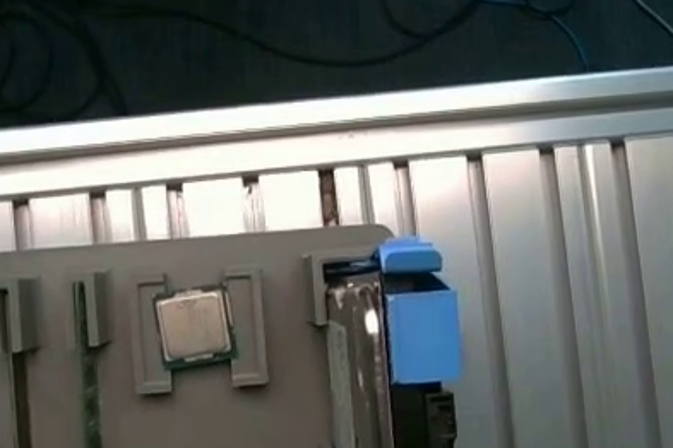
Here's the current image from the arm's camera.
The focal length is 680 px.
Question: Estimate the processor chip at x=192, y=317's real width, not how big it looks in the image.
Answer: 3.4 cm

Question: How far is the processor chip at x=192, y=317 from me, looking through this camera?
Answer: 33.0 cm

